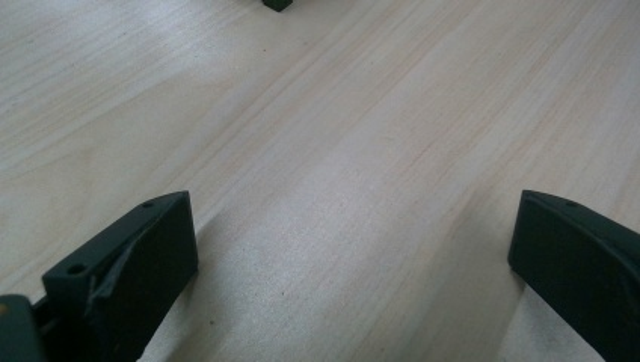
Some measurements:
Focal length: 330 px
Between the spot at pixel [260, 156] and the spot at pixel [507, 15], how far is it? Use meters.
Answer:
0.154 meters
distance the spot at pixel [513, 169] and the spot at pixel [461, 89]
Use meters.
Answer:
0.045 meters
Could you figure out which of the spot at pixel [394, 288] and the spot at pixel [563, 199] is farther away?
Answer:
The spot at pixel [394, 288]
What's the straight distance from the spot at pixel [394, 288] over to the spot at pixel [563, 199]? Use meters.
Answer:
0.057 meters
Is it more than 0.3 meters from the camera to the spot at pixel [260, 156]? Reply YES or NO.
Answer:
NO
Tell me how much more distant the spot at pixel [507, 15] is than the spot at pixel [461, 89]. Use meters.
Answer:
0.024 meters
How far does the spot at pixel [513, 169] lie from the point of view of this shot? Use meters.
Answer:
0.132 meters
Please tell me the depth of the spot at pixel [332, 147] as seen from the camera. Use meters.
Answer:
0.137 meters
